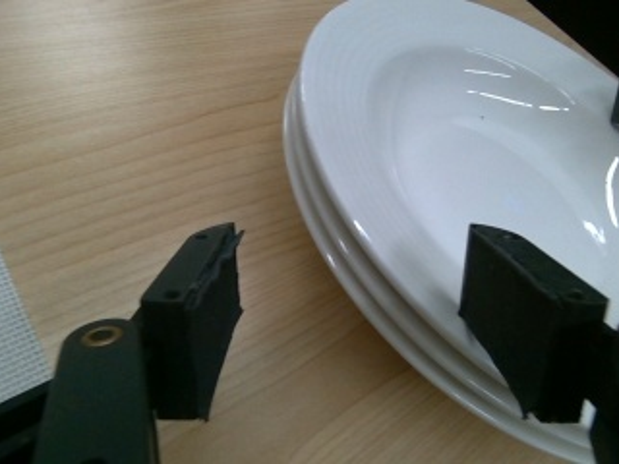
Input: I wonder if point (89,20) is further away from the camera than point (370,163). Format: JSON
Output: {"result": true}
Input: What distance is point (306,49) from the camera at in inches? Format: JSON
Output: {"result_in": 5.9}
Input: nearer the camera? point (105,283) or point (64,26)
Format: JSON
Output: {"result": "point (105,283)"}
